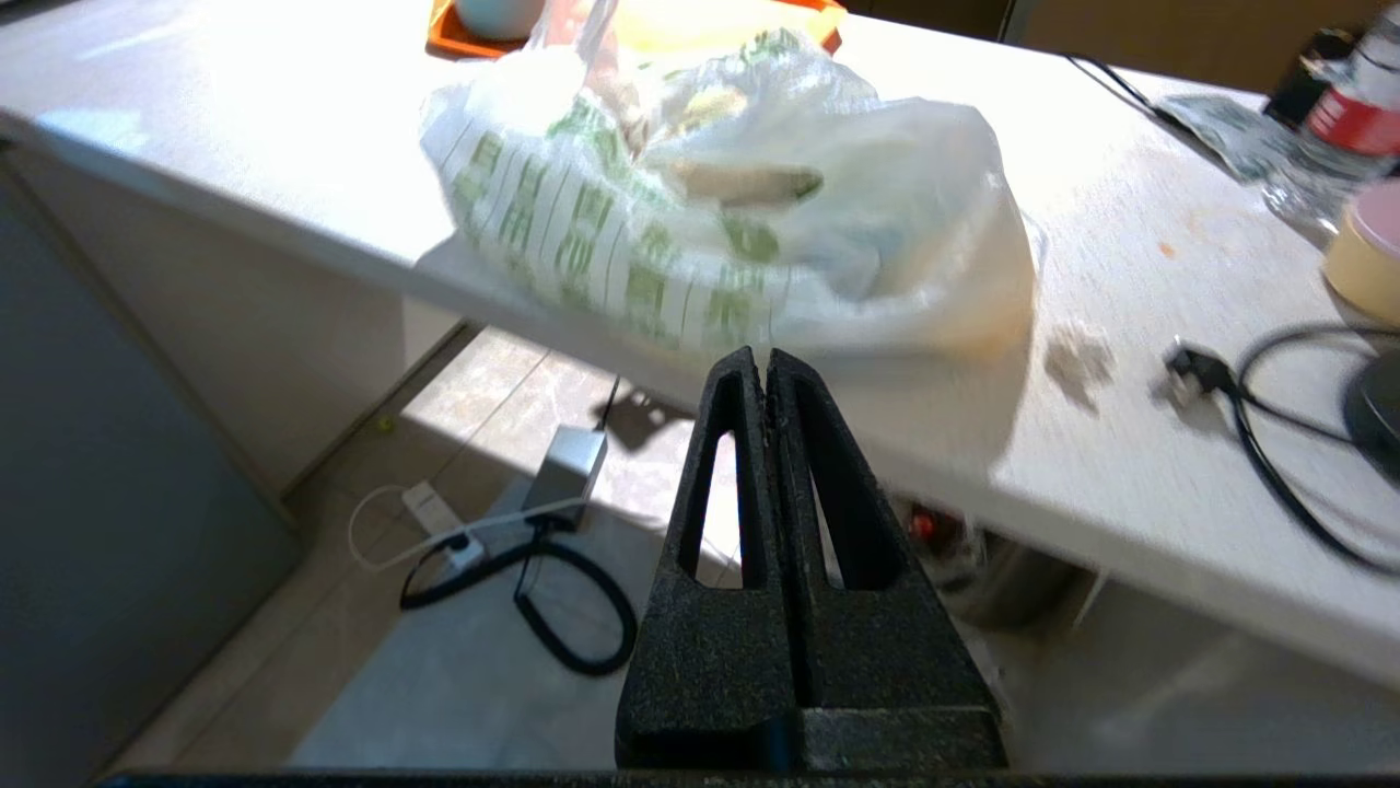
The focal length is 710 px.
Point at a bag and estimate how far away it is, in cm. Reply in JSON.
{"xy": [634, 189], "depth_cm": 39.2}
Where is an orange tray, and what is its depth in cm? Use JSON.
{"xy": [454, 42], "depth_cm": 73.3}
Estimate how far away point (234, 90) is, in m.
0.690
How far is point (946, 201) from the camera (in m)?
0.380
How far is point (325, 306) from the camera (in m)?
1.187
